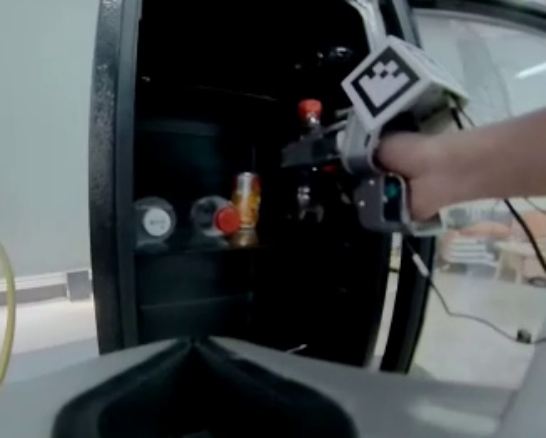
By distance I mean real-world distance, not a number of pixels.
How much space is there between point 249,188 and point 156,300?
286 millimetres

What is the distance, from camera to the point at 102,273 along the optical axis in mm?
156

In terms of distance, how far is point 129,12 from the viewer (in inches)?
5.95

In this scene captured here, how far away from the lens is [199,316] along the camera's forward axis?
1.535 feet

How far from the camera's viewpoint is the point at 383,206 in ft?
0.741

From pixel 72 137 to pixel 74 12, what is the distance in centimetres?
44.5

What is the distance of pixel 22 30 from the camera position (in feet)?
1.224

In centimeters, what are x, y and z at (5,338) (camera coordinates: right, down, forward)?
(-30.8, 15.7, 17.1)

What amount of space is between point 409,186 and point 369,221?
4.6 centimetres

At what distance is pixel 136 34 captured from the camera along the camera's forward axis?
15.9 centimetres

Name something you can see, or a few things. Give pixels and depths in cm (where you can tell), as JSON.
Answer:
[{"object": "can", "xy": [246, 206], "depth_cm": 51.1}, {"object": "fridge", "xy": [189, 124], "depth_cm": 45.8}, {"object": "glass door", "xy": [488, 92]}]

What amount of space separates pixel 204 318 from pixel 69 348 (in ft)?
1.123

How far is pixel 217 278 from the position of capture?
19.36 inches

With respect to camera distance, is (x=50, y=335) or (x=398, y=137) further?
(x=50, y=335)

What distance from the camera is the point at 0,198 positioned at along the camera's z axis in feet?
1.321

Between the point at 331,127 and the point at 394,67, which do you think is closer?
the point at 394,67

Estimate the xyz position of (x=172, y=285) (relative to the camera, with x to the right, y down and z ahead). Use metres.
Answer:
(-0.179, 0.126, 0.429)

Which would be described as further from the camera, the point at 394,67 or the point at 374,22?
the point at 374,22
